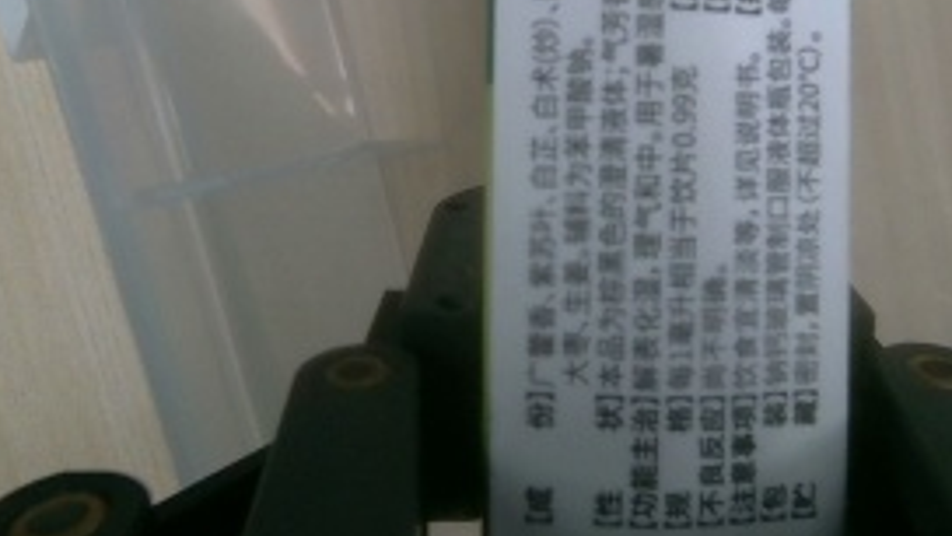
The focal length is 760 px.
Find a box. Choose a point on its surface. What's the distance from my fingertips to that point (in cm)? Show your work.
Where the fingertips would meet: pixel (590, 240), depth: about 11.2 cm
Box: pixel (666, 127), depth: about 6.5 cm
Forward = object depth - fingertip depth = 6.5 - 11.2 = -4.7 cm
Right of the fingertips: about 0.3 cm
Down from the fingertips: about -1.2 cm
Straight-line distance = sqrt(forward^2 + right^2 + down^2) = sqrt((-4.7)^2 + 0.3^2 + (-1.2)^2) = 4.9 cm
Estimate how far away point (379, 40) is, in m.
0.172
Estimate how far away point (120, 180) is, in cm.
17.5
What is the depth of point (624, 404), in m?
0.066
